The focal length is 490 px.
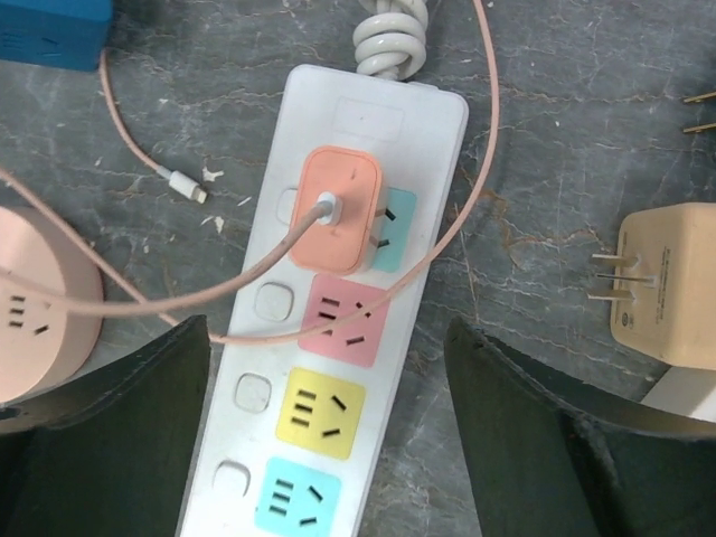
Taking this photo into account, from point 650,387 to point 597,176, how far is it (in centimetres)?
9.8

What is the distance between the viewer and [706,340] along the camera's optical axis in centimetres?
16.6

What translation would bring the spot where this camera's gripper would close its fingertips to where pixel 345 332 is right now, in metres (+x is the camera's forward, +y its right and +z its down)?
(0.056, 0.004, 0.010)

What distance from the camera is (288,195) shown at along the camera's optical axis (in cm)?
20.6

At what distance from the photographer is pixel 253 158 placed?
238mm

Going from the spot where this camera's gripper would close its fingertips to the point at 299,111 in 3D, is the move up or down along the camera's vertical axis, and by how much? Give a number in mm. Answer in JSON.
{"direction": "up", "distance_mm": 84}

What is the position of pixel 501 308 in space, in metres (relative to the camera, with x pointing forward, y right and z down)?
(0.228, 0.066, 0.018)

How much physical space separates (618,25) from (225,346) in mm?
225

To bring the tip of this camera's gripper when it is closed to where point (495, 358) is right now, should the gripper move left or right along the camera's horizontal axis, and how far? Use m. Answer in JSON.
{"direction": "right", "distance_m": 0.040}

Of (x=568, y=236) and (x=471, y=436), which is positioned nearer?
(x=471, y=436)

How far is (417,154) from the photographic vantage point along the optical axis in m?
0.200

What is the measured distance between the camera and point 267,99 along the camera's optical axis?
237 millimetres

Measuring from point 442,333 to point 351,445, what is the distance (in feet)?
0.218

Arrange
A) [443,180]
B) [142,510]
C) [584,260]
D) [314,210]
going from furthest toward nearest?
[584,260] > [443,180] > [314,210] > [142,510]

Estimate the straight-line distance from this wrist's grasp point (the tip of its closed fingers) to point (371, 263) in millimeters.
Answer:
59

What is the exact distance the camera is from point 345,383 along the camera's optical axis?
8.10 inches

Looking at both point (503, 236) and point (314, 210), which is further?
point (503, 236)

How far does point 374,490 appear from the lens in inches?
9.32

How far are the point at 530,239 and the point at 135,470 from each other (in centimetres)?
19.0

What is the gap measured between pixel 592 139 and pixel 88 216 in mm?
251

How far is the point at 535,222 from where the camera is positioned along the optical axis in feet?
0.739

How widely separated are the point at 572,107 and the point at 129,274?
231 millimetres

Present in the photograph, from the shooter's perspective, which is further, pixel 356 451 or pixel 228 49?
pixel 228 49

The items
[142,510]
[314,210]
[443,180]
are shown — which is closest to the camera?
[142,510]

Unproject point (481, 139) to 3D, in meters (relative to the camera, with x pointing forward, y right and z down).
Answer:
(0.227, 0.057, -0.060)

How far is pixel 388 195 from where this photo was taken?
20.1 centimetres

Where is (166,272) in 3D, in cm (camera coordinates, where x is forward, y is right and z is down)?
(24.5, -9.9, 0.2)
